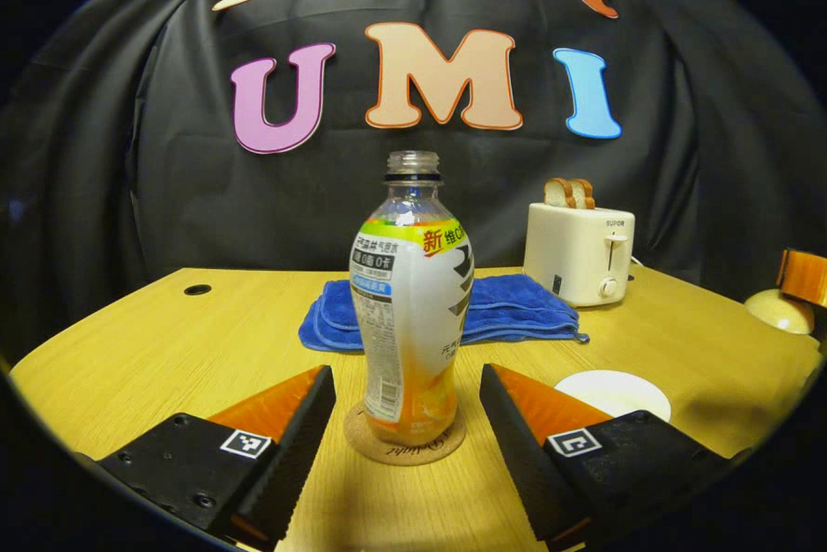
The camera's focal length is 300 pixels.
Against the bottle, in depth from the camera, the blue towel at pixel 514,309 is farther.
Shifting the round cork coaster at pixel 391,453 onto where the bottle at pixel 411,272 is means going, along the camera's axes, 0.5 inches to the right, 5.5 inches up and 1.2 inches back.
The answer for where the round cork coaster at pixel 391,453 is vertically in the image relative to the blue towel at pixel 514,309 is down.
